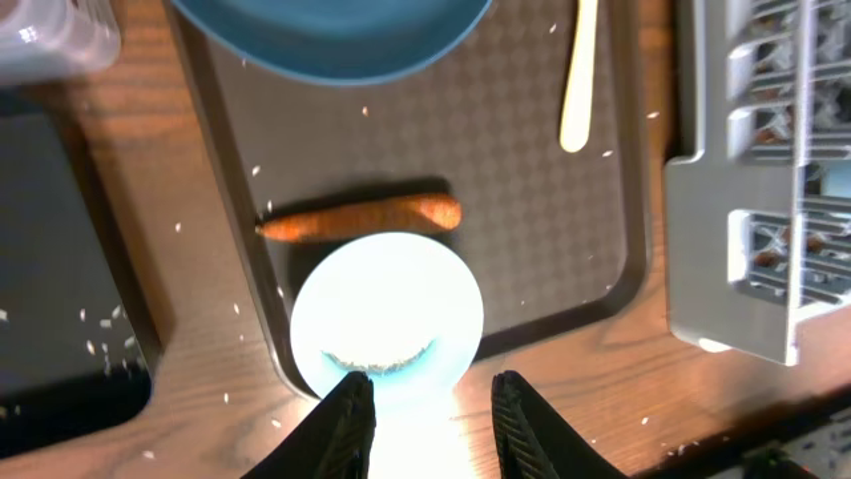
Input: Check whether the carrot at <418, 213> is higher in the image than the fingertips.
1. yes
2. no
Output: 1
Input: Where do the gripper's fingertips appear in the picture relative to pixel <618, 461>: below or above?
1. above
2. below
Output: 1
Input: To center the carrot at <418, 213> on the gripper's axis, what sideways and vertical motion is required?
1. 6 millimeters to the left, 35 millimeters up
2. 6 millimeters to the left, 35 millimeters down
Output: 2
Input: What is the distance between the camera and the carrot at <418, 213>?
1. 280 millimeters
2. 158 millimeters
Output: 1
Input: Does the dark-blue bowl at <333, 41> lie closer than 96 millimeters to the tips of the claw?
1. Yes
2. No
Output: 2
